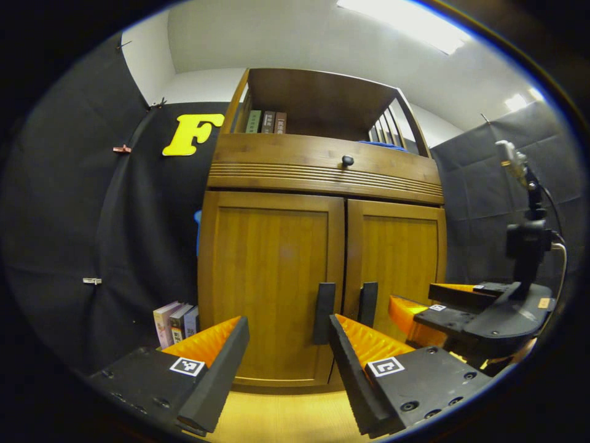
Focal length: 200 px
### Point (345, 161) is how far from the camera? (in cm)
Approx. 37.1 cm

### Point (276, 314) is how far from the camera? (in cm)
Approx. 32.9 cm

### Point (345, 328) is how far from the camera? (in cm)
Approx. 12.0 cm

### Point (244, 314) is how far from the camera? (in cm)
Approx. 32.1 cm

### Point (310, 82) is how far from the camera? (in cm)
Approx. 56.3 cm

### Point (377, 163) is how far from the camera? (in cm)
Approx. 40.7 cm

